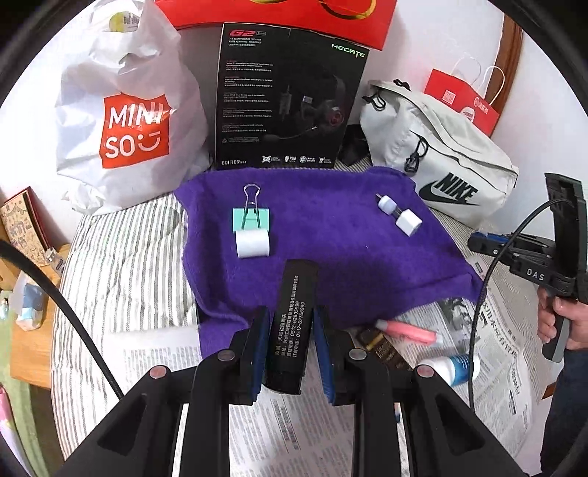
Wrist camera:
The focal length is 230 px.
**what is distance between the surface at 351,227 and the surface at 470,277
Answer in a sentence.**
Between the surface at 351,227 and the surface at 470,277, the distance is 180 mm.

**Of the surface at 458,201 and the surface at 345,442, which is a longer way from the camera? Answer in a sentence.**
Of the surface at 458,201 and the surface at 345,442, the more remote from the camera is the surface at 458,201.

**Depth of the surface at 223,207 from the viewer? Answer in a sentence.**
The surface at 223,207 is at a depth of 265 mm.

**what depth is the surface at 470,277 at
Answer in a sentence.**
The distance between the lens and the surface at 470,277 is 227 mm.

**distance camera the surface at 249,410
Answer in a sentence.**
The photo places the surface at 249,410 at a depth of 147 mm.

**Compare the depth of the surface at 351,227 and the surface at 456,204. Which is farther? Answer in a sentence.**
Of the two, the surface at 351,227 and the surface at 456,204, the farther is the surface at 456,204.

